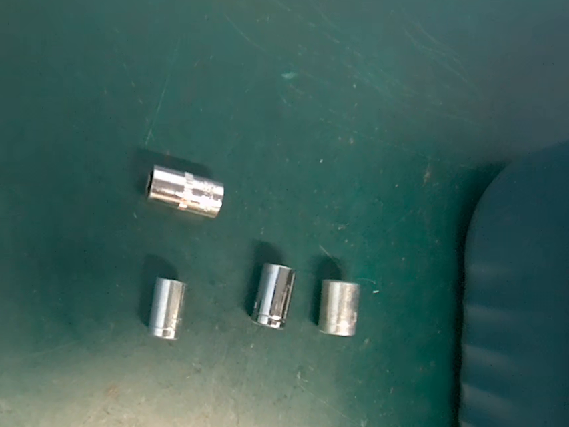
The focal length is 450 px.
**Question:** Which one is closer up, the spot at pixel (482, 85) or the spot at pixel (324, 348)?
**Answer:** The spot at pixel (324, 348).

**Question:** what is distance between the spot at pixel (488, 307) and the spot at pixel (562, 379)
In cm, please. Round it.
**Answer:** 4 cm.

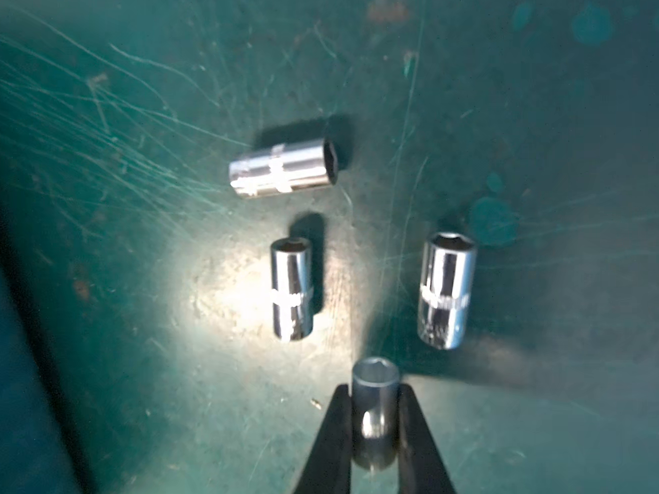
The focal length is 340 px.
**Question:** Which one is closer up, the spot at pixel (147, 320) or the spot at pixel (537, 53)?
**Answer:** The spot at pixel (537, 53).

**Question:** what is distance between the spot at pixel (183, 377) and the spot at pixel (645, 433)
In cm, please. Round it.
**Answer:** 15 cm.

